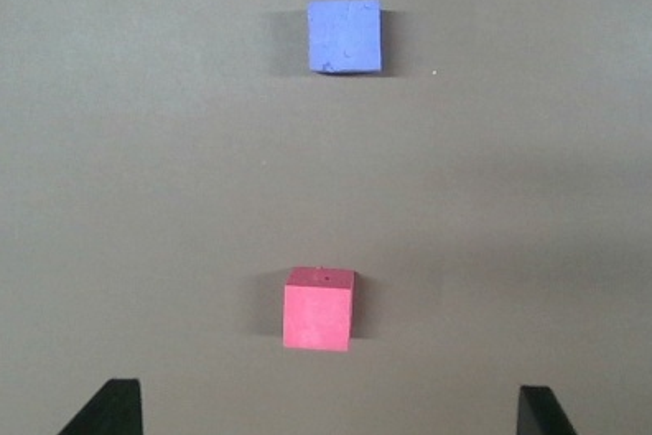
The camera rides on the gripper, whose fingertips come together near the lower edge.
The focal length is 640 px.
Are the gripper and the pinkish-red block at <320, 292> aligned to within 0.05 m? No.
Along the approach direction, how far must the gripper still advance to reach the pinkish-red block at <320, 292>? 40.4 cm or so.
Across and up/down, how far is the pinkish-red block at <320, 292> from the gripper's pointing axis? It's 3.6 cm to the left and 7.4 cm down.
